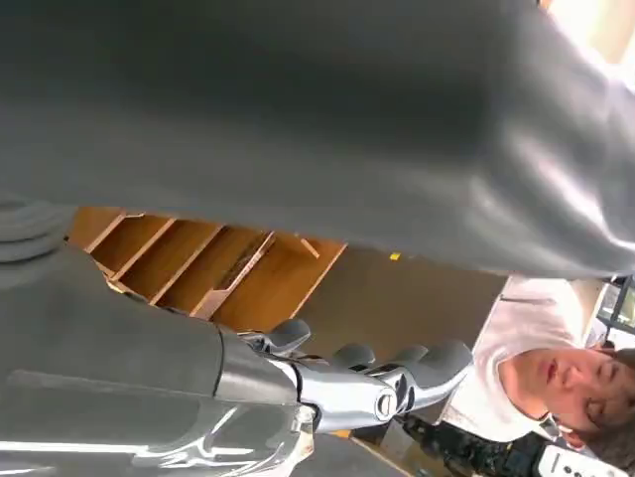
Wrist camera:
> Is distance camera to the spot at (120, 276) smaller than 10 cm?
No
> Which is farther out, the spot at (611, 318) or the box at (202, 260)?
The spot at (611, 318)
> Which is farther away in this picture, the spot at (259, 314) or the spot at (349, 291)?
The spot at (349, 291)
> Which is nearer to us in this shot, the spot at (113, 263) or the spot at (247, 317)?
The spot at (113, 263)
